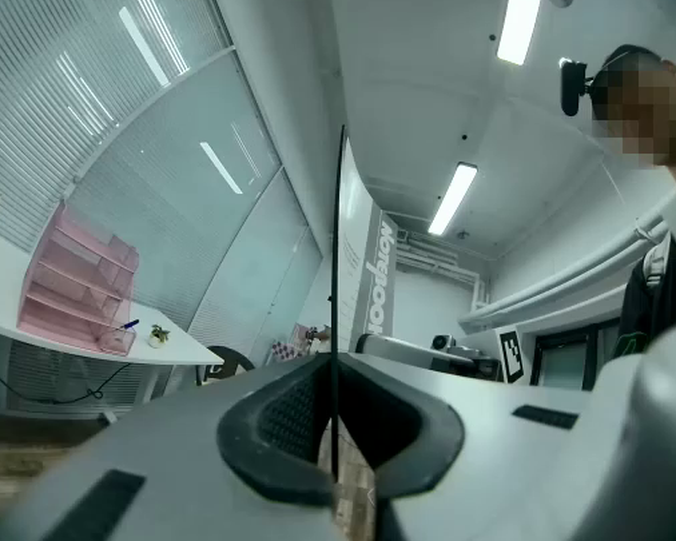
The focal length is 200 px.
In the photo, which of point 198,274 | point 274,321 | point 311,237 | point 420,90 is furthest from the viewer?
point 311,237

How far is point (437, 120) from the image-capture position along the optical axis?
5.557ft

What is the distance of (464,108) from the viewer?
4.773 feet

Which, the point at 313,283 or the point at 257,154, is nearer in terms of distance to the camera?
the point at 257,154

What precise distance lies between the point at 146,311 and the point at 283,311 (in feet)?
6.506

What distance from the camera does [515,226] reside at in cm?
251.7

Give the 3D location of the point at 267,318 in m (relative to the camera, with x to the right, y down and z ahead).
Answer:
(-0.855, 0.605, 2.390)

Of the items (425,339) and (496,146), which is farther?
(425,339)

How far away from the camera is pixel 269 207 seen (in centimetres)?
177.5

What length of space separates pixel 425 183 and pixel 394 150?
0.687m

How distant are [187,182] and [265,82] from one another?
983mm

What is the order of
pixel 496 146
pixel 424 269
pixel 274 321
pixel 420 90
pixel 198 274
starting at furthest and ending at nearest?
1. pixel 424 269
2. pixel 274 321
3. pixel 496 146
4. pixel 420 90
5. pixel 198 274

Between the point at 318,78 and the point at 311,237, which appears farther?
the point at 311,237

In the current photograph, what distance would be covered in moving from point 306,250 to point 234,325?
1479 millimetres

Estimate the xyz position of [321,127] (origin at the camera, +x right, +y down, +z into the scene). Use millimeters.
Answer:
(-189, -1728, 2080)

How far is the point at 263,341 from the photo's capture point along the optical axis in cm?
244.5

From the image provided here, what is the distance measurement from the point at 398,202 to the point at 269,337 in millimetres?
2822

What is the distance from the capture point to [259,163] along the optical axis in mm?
1454

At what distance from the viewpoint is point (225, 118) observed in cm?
97.4

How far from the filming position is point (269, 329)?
2.498 m

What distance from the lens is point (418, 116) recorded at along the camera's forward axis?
5.671ft

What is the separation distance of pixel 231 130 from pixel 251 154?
269 millimetres

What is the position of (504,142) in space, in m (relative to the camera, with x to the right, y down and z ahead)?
(1.815, -1.316, 1.566)
